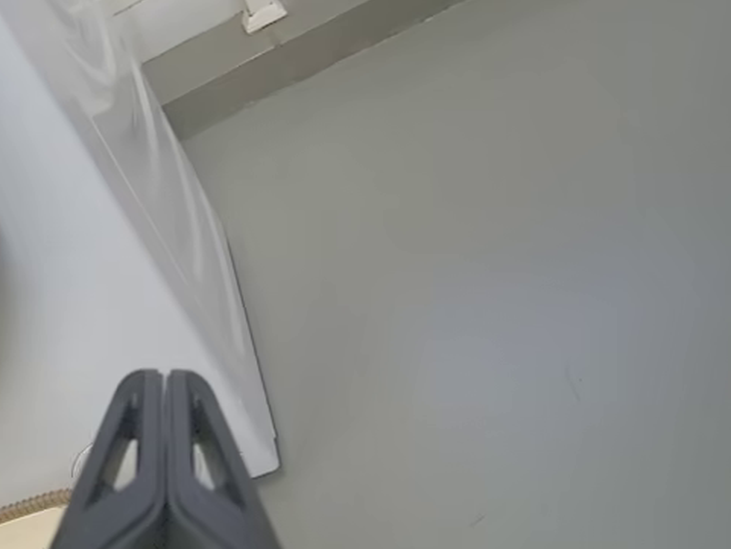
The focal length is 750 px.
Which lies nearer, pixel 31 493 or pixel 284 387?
pixel 31 493

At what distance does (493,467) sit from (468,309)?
160 mm

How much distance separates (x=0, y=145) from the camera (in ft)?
1.270

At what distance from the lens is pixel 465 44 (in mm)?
1045

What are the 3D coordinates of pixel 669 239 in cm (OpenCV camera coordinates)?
(23.3, -2.8, 68.7)

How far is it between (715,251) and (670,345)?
0.323ft

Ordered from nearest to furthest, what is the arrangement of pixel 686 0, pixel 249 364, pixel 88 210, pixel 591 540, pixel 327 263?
1. pixel 88 210
2. pixel 591 540
3. pixel 249 364
4. pixel 327 263
5. pixel 686 0

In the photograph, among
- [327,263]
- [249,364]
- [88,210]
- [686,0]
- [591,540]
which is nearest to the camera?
[88,210]

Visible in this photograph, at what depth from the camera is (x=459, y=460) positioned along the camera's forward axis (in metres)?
0.583

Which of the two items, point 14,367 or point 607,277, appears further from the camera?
point 607,277

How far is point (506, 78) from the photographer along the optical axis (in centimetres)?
94.7

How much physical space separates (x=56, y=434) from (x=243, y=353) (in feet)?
0.572

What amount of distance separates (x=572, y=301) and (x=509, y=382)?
0.091 meters

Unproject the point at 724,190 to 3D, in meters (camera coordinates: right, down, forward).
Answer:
(0.280, -0.068, 0.708)

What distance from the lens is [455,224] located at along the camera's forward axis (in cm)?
78.0

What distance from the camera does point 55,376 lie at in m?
0.488

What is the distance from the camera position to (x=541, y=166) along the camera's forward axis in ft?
2.639

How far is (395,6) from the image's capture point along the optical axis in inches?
44.08

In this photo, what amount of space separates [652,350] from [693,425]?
0.067m

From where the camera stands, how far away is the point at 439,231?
780 mm

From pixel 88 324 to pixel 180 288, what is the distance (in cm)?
6.6

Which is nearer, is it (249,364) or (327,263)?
(249,364)

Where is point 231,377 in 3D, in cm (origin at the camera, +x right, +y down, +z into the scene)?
(-9.4, 7.6, 53.5)
